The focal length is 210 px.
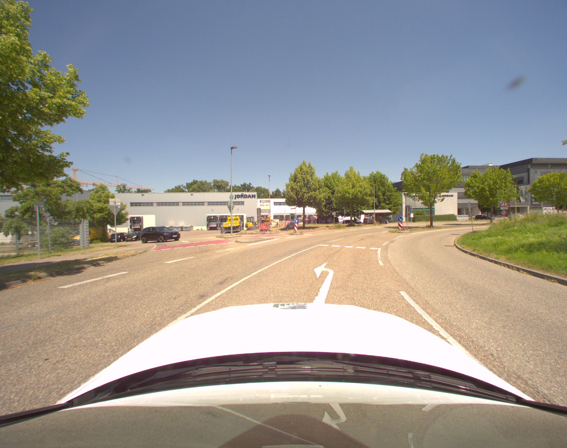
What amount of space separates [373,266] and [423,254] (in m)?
4.07

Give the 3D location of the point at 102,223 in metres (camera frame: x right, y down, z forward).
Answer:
(-29.18, 0.13, 33.49)

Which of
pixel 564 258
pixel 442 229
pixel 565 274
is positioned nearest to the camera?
pixel 565 274

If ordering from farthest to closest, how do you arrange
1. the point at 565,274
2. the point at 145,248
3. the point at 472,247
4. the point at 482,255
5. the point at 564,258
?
the point at 145,248, the point at 472,247, the point at 482,255, the point at 564,258, the point at 565,274

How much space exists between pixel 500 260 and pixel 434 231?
17.9m

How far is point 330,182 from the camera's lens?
1709 inches

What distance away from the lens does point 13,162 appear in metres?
5.79

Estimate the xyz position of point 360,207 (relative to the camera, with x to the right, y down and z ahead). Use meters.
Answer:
(14.79, -3.11, 42.87)

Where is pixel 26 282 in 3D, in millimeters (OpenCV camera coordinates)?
(-6566, 1485, 5337)

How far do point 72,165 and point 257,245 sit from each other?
8.74 m

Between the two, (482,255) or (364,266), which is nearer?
(364,266)

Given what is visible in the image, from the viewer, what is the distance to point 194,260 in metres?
8.52

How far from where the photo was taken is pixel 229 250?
1140cm

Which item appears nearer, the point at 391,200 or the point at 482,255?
the point at 482,255

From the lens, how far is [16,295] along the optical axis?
4.43 meters

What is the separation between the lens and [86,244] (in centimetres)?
1533

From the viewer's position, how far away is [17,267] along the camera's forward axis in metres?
7.93

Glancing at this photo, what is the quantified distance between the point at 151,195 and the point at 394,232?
6528 cm

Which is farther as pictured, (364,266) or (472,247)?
(472,247)

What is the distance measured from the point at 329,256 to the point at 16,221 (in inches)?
1057

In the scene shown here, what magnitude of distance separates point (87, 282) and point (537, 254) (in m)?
13.6

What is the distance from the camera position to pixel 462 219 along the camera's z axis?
158ft

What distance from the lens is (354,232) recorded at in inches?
914
